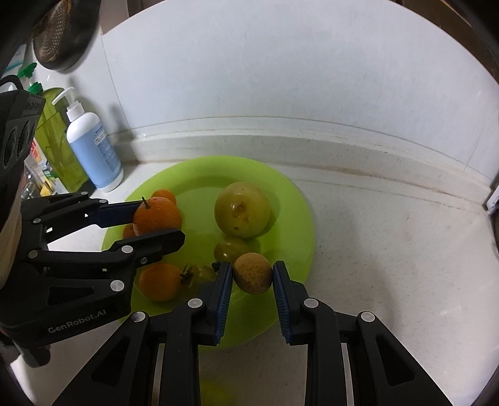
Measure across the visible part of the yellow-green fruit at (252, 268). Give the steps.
Physical size ≈ 2.6 cm
Edge pixels: (252, 252), (252, 294)
Size in pixels = 294 − 252 = 42 px
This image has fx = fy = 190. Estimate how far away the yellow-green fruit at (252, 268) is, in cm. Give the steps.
Depth = focal length × physical size / size in pixels = 190 × 2.6 / 42 = 11.8 cm
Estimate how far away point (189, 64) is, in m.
0.170
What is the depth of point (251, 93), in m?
0.195
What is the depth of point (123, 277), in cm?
7.7
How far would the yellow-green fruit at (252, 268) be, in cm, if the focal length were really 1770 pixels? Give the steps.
Depth = focal length × physical size / size in pixels = 1770 × 2.6 / 42 = 109.6 cm
